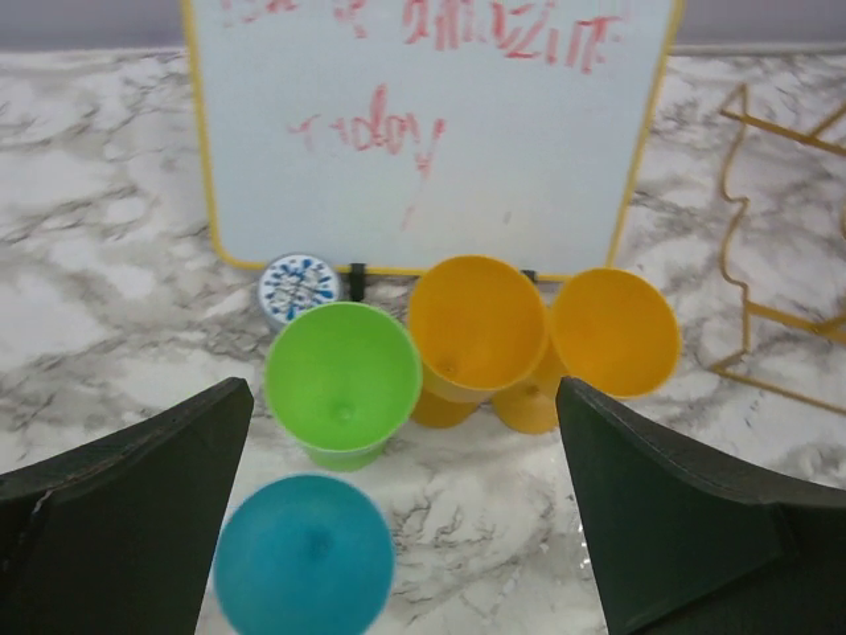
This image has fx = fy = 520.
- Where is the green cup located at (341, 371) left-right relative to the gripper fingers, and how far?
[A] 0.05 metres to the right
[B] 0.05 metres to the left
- B
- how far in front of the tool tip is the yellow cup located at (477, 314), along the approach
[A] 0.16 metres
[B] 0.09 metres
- A
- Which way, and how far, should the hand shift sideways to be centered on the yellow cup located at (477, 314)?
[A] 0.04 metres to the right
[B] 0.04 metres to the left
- A
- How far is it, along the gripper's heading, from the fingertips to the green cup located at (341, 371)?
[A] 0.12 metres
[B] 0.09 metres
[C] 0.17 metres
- A
